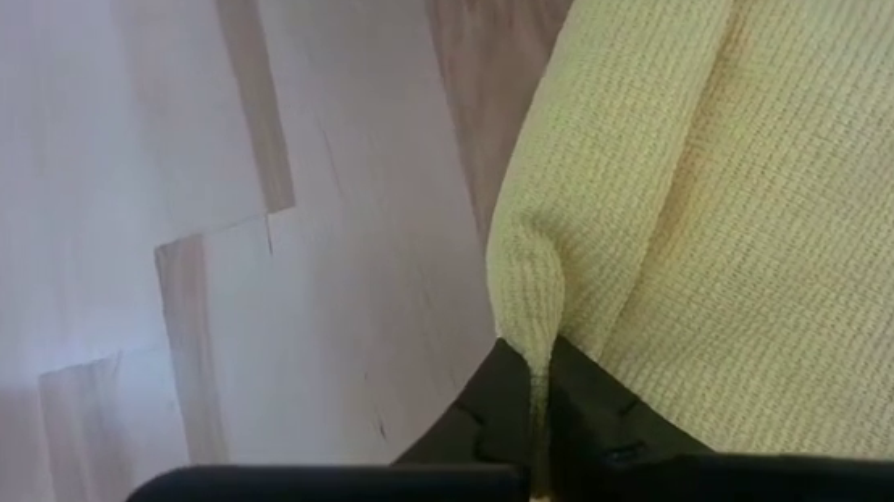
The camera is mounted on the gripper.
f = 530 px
From the hand camera's perspective, the yellow cloth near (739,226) is offset from the gripper centerline by 3 cm up.
To center on the yellow cloth, the arm must translate right.
